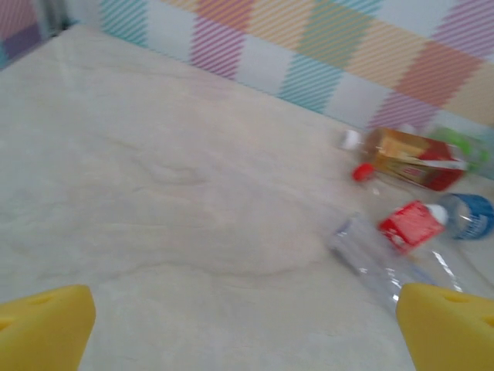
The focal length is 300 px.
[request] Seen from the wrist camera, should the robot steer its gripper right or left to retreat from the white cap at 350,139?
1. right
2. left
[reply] 2. left
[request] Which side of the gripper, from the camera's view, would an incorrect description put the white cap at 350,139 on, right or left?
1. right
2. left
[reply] 2. left
